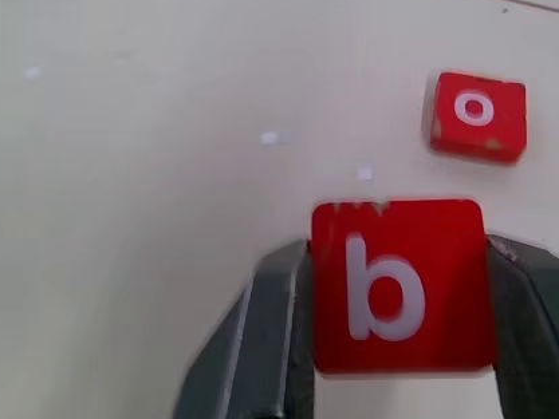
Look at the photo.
[INFO] viewer distance to point (117, 408): 128 millimetres.
[INFO] straight-line distance point (299, 82) to point (487, 324): 110 millimetres.
[INFO] depth of point (299, 82): 176 millimetres.
[INFO] point (487, 178) observed depth: 158 millimetres.
[INFO] point (417, 331) depth: 92 millimetres.
[INFO] measured depth of point (491, 250): 90 millimetres.
[INFO] Distance (point (487, 178), point (480, 131)): 15 millimetres.
[INFO] measured depth of point (480, 131): 160 millimetres.
